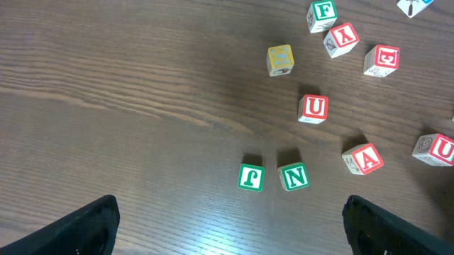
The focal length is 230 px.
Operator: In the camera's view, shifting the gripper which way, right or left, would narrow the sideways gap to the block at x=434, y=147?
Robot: right
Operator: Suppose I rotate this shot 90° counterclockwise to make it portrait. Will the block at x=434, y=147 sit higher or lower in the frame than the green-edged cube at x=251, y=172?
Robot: higher
